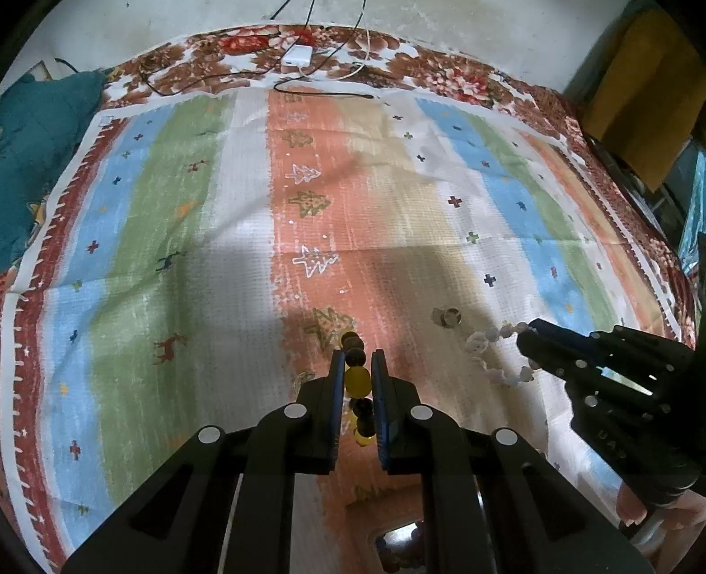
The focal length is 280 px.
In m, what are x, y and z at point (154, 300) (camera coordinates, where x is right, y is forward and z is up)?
(-0.174, 0.199, -0.011)

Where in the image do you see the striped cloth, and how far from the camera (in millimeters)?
[181,275], 212 millimeters

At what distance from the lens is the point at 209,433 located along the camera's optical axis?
6.1cm

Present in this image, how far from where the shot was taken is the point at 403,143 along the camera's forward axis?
15.71 inches

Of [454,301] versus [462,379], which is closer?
[462,379]

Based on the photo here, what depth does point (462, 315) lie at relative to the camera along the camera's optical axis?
0.262m

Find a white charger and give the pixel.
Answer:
(297, 54)

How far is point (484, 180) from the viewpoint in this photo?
37.6cm

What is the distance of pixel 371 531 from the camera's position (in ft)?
0.374

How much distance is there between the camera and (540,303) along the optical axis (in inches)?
11.34

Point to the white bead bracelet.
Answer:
[497,356]

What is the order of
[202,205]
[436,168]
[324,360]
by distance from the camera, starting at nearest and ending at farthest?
[324,360], [202,205], [436,168]

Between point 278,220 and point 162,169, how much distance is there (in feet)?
0.672

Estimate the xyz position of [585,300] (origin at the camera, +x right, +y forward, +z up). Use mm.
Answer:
(358, 318, -19)

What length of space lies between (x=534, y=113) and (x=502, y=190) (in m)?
0.669

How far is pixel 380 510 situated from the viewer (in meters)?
0.145

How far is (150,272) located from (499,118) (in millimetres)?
835

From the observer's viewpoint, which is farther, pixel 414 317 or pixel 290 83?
pixel 290 83

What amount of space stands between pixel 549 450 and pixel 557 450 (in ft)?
0.049

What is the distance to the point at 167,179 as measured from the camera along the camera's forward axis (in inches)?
10.82
